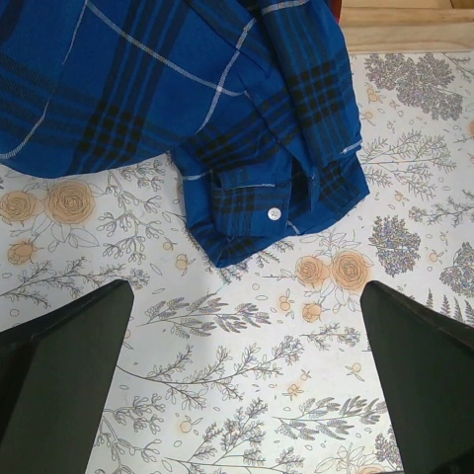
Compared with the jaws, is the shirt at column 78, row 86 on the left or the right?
left
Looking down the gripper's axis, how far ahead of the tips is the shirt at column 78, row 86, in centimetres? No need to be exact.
12
